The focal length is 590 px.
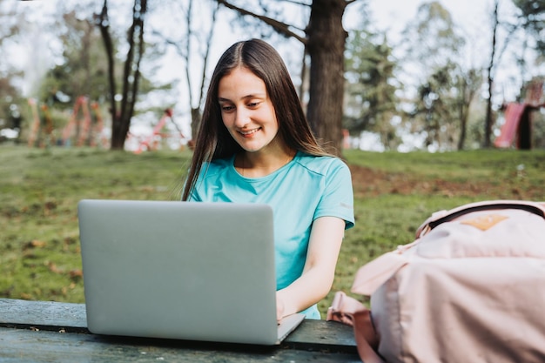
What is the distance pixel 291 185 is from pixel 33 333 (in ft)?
2.73

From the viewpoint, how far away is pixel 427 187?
652 cm

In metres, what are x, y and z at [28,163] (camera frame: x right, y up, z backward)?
(-3.86, 0.29, -9.25)

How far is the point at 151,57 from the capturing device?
971 inches

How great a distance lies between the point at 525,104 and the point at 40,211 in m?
8.54

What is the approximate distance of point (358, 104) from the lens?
28484mm

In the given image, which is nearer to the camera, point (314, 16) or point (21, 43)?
point (314, 16)

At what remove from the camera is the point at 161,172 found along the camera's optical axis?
8.31 metres

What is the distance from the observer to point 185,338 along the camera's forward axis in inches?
45.9

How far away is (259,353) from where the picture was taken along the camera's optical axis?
1.16 meters

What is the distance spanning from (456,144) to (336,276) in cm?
2204

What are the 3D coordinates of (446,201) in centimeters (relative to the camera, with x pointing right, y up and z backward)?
(172, -20, -580)

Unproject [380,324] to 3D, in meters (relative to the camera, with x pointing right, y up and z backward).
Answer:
(0.19, -0.25, -1.01)

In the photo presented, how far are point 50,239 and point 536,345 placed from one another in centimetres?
522

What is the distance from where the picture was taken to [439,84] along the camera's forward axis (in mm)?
21812

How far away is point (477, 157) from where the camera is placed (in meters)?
8.66

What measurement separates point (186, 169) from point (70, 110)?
81.0 ft

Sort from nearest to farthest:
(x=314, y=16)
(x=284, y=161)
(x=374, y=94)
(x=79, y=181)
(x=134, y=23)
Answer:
(x=284, y=161) < (x=314, y=16) < (x=79, y=181) < (x=134, y=23) < (x=374, y=94)

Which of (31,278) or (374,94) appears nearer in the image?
(31,278)

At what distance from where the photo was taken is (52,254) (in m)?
5.20

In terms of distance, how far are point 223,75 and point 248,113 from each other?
5.5 inches

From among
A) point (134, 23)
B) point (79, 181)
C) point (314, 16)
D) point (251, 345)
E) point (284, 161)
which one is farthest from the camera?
point (134, 23)

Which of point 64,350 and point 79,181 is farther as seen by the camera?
point 79,181
